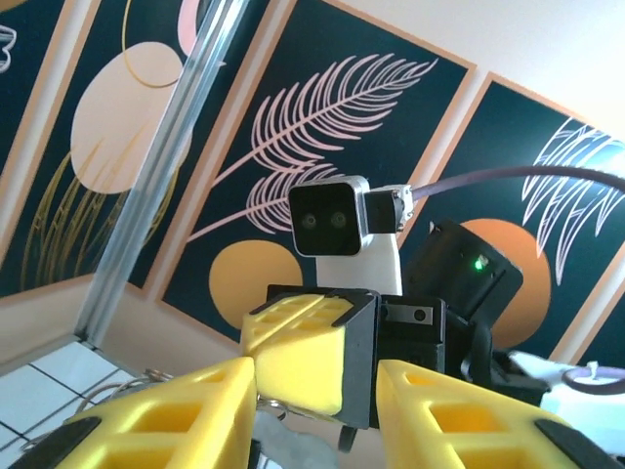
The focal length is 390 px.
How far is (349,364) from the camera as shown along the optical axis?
15.6 cm

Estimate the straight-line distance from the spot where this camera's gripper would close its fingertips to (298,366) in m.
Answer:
0.052

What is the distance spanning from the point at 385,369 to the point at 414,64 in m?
0.646

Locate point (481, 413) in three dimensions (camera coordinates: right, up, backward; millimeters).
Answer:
(31, -32, -70)

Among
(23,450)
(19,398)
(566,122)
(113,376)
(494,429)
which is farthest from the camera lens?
(113,376)

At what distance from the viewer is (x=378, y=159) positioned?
65.7 centimetres

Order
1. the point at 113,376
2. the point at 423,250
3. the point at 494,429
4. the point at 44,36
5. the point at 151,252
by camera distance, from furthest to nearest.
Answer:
1. the point at 151,252
2. the point at 113,376
3. the point at 44,36
4. the point at 423,250
5. the point at 494,429

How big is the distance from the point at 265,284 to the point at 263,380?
57.8cm

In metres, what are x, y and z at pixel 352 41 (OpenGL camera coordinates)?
(0.069, 0.325, -0.641)

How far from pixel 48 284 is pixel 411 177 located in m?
0.612

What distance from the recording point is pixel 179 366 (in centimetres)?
75.0

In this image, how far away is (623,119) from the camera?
59.5cm

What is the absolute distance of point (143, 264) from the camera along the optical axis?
74.1cm

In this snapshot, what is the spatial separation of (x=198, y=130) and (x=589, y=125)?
64.9 centimetres

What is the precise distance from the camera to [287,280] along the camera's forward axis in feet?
2.311

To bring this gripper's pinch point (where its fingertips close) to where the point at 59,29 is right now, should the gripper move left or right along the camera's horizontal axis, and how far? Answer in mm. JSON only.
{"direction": "left", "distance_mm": 274}

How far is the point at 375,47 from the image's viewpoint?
2.088ft

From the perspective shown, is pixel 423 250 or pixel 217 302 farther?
pixel 217 302

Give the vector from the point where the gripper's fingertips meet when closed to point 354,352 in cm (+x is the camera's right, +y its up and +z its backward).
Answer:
(1.7, -1.4, -6.6)

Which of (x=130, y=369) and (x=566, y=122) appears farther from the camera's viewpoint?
(x=130, y=369)

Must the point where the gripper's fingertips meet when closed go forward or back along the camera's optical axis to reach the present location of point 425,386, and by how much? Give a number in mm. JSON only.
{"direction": "back", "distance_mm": 18}

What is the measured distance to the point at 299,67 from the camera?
65.9 centimetres

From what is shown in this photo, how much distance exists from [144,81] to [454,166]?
1.666ft

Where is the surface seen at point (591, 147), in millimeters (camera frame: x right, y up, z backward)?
(445, 142, -605)

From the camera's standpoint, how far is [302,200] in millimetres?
217

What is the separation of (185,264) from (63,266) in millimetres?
196

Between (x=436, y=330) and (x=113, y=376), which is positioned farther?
(x=113, y=376)
